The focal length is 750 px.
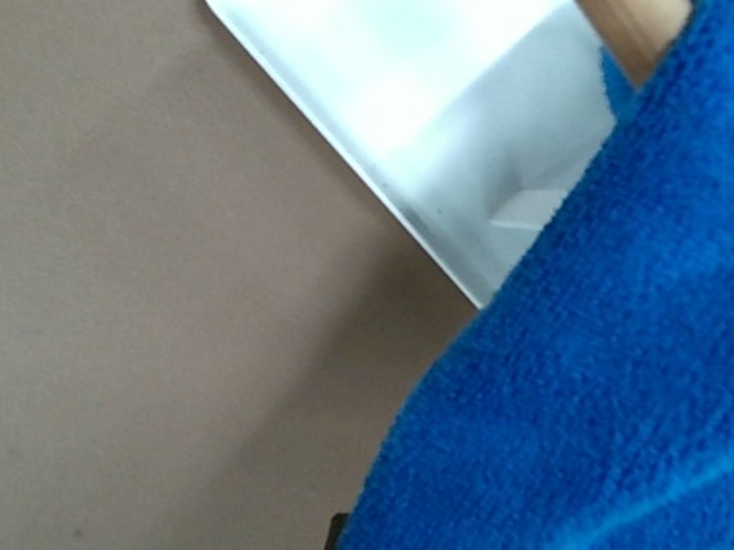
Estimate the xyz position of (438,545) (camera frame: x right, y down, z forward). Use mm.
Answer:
(12, 44, 121)

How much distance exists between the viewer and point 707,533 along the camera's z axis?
125 mm

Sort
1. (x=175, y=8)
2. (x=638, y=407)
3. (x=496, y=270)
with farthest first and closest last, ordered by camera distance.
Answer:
1. (x=496, y=270)
2. (x=175, y=8)
3. (x=638, y=407)

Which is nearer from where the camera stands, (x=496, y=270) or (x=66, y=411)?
(x=66, y=411)

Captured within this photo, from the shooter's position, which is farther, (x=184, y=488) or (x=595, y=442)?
(x=184, y=488)

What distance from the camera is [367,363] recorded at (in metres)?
0.251

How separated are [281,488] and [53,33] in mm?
156

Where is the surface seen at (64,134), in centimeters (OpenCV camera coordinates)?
(-8.9, -4.1, 22.7)

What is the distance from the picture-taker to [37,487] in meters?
0.234

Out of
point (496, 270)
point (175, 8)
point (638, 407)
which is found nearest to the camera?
point (638, 407)

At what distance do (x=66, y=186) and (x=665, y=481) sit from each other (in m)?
0.187

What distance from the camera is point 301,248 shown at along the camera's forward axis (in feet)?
0.800

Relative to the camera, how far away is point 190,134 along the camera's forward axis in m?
0.234

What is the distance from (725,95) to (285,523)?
194mm

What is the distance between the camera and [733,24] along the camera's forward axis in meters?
0.115

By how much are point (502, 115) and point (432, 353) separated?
0.276 feet

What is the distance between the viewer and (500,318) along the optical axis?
12.3 cm

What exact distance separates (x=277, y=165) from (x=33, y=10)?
0.269ft

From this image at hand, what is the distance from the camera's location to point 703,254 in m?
0.116

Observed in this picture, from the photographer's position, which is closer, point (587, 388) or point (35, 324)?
point (587, 388)

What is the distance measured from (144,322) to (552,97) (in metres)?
0.153

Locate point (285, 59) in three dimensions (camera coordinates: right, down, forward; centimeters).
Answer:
(-2.5, -6.7, 23.6)

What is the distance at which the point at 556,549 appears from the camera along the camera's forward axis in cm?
11.7
